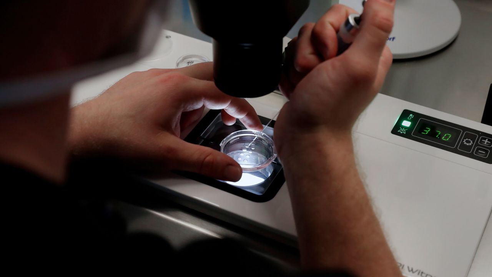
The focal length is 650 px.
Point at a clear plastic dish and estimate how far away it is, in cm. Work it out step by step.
Position in the image: (249, 149)
Edge pixels: (220, 142), (276, 156)
Apparent span = √((276 − 220)² + (156 − 142)²) = 58 px
Real span ≈ 5.3 cm
Distance from the camera = focal length × real span / apparent span = 650 × 5.3 / 58 = 59.4 cm
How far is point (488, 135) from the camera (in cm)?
58.4
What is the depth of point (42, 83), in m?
0.384
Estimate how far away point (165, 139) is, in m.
0.557
